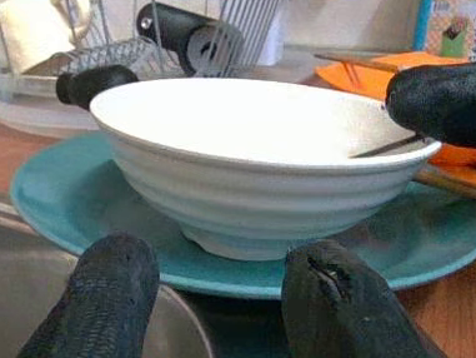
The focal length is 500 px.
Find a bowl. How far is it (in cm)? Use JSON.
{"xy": [244, 159], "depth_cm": 16.7}
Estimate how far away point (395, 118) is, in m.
0.214
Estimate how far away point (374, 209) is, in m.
0.200
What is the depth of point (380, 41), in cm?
72.3
